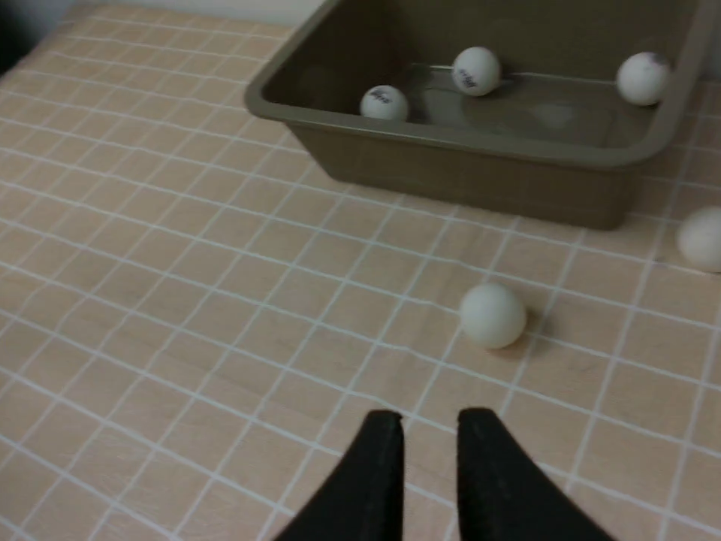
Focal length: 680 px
Question: Which has the larger depth value, the point at column 92, row 225 or the point at column 435, row 267?
Answer: The point at column 92, row 225 is farther.

Question: What is the distance between the camera and the point at column 341, row 253? Roughly is fine.
Answer: That's 54 centimeters.

Question: What's the length of the vector from the point at column 712, row 130 to the point at column 660, row 451? Roughly is fine.
Answer: Straight line: 27 centimeters.

